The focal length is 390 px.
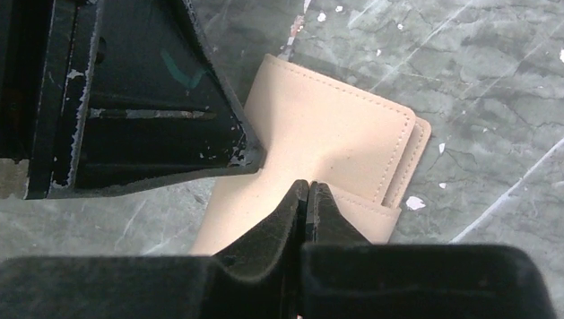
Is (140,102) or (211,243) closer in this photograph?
(140,102)

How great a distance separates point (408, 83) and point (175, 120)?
103 mm

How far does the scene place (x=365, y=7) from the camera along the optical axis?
0.17 metres

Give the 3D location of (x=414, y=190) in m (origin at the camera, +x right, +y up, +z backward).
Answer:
(0.063, -0.015, -0.178)

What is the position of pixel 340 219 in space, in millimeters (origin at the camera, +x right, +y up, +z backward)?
(16, -16, -103)

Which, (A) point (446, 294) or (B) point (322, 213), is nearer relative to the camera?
(A) point (446, 294)

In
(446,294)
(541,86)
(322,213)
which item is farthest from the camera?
(541,86)

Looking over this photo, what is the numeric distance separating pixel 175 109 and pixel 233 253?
65 mm

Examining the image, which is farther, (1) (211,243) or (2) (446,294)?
(1) (211,243)

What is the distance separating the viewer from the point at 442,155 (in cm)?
17.4

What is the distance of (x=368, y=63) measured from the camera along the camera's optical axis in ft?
0.57

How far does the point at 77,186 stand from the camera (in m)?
0.11

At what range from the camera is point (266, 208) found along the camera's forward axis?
0.576ft

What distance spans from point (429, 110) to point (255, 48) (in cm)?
8.6

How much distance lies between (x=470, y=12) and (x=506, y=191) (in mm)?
84

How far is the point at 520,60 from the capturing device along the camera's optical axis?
16.2cm

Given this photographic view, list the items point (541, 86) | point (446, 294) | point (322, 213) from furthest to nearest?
1. point (541, 86)
2. point (322, 213)
3. point (446, 294)

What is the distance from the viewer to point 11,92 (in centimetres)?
9.4

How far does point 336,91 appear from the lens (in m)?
0.16

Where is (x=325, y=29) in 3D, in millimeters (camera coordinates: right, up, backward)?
(20, 60, -176)

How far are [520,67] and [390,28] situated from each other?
0.06 meters

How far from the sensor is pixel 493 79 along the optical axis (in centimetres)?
16.5

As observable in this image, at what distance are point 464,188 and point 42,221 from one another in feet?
0.70
